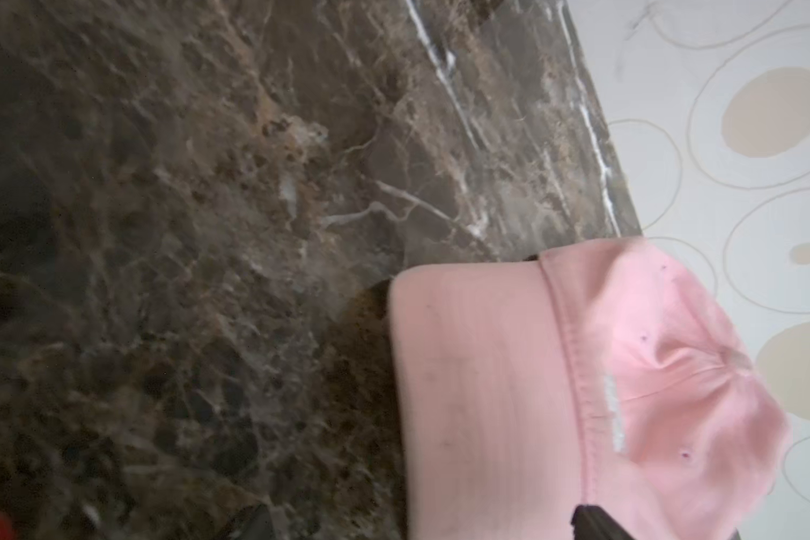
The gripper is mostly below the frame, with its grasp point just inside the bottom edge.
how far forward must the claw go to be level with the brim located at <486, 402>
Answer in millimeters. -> Approximately 38 millimeters
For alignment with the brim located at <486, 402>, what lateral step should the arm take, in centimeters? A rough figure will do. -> Right by 2 centimeters
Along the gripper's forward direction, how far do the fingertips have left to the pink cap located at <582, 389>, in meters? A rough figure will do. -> Approximately 0.05 meters
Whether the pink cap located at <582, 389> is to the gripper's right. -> Yep
